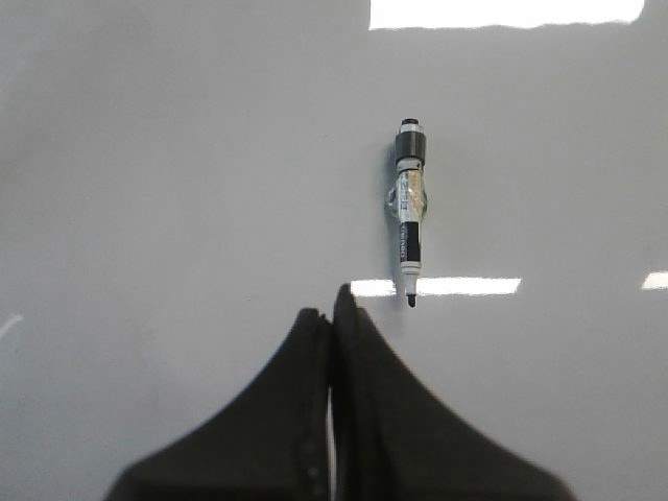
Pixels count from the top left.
[request] Estimate how far from the lens the point at (567, 470) is. I need it in inches.
[reply] 13.8 inches
[request] How far off is the point at (22, 373) from whoever took this picture, in inches?
[reply] 13.9 inches
[request] Give me the depth of the point at (389, 81). I need it in inches.
[reply] 16.0 inches
[request] Is the point at (502, 203) in excess of 6 inches from the lens?
[reply] yes
[request] Distance of the point at (144, 326) from the lens, in inches?
[reply] 14.3 inches
[request] How far is the point at (224, 329) from where the picture was taken, in inches?
[reply] 14.3 inches
[request] How far into the scene is the point at (46, 355), counting from the camera, in inches?
[reply] 14.0 inches
[request] Using depth, how far is the point at (567, 470) from the point at (22, 373), in inches?
[reply] 14.9 inches
